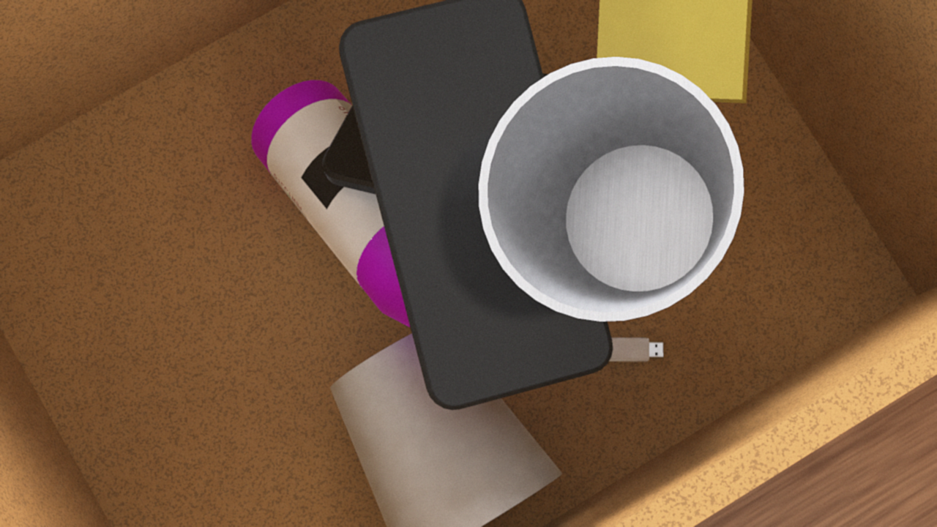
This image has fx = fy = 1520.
Q1. Depth reading at the cup at pixel column 435, row 446?
A1. around 62.1 cm

Q2. Using depth, how far is the phone at pixel column 430, row 200 from the cup at pixel column 435, row 446?
A2. around 10.4 cm

Q3. Depth of the phone at pixel column 430, row 200 from the viewer?
A3. around 59.0 cm

Q4. The spot at column 582, row 52 closer than 50 cm to the lens? Reply YES or NO.
A4. NO

Q5. Quick one: depth of the spot at column 199, row 177?
A5. around 70.9 cm

Q6. Find the distance between the spot at column 394, row 287 and the camera.
A6. around 61.8 cm

Q7. Find the distance between the spot at column 338, row 240 and the camera.
A7. around 63.9 cm

